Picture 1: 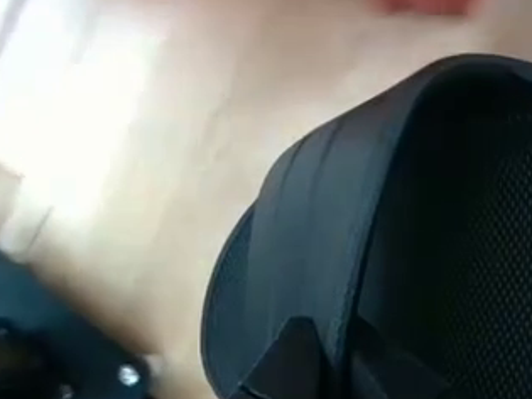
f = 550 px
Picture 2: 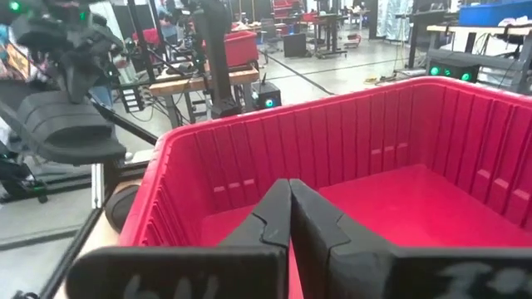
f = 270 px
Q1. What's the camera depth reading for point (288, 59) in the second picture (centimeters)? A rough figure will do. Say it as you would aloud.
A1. Five hundred ninety-nine centimetres

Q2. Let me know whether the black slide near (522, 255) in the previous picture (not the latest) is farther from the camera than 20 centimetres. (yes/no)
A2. No

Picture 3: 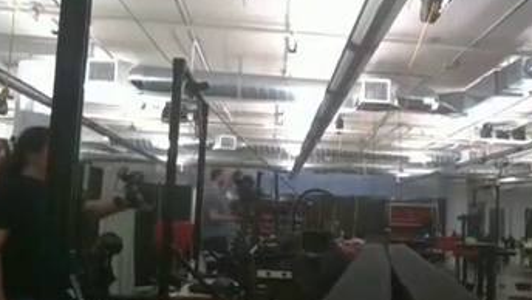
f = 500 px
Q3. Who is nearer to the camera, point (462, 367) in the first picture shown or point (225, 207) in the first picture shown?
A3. Point (462, 367) in the first picture shown

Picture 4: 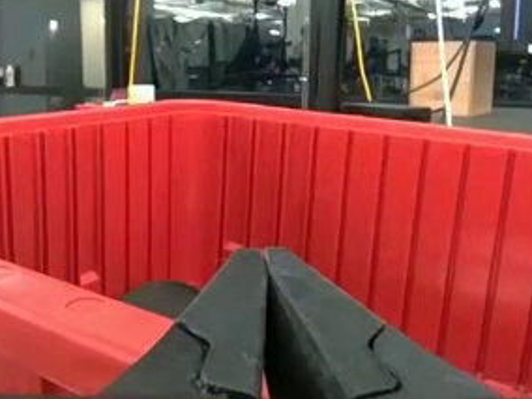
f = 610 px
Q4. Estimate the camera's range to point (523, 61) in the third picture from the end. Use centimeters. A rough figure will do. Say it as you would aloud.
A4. Two hundred forty-eight centimetres

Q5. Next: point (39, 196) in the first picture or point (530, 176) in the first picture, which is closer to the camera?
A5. Point (530, 176) in the first picture

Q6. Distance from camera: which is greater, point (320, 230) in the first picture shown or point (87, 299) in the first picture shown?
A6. Point (87, 299) in the first picture shown

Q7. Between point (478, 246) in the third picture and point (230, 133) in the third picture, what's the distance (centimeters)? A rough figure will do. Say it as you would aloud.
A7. Three hundred three centimetres

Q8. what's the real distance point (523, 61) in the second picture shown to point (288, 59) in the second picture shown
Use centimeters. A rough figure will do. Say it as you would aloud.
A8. Four hundred fourteen centimetres

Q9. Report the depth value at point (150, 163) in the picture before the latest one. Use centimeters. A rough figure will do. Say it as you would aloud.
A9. Five hundred twenty-two centimetres

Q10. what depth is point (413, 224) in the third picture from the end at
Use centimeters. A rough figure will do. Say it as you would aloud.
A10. Forty-eight centimetres

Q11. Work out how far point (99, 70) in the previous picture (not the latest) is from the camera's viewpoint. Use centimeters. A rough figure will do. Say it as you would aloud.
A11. Five hundred three centimetres

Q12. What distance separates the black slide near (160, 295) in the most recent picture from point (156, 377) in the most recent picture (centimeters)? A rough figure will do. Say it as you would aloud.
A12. Forty-nine centimetres

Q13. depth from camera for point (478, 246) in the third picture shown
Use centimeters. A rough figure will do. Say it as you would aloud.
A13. Five hundred thirty-two centimetres

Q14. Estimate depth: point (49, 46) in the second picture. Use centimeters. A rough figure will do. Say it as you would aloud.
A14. Forty-six centimetres

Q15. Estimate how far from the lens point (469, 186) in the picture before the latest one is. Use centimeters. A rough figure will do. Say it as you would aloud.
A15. Five hundred forty-nine centimetres

